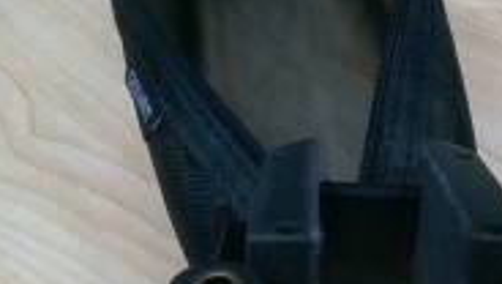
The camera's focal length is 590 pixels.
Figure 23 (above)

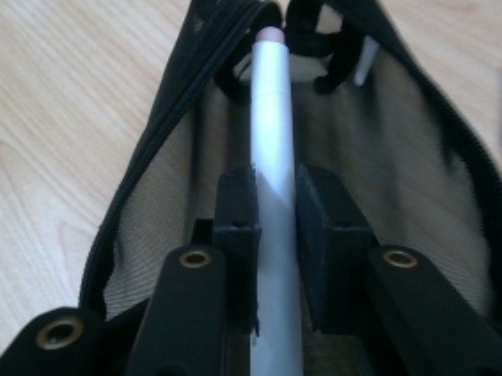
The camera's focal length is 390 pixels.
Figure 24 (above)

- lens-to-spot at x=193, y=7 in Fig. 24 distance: 0.133 meters
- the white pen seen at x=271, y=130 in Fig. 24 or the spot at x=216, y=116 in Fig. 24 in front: the white pen seen at x=271, y=130 in Fig. 24
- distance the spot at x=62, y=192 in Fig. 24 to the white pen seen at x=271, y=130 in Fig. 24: 0.118 meters
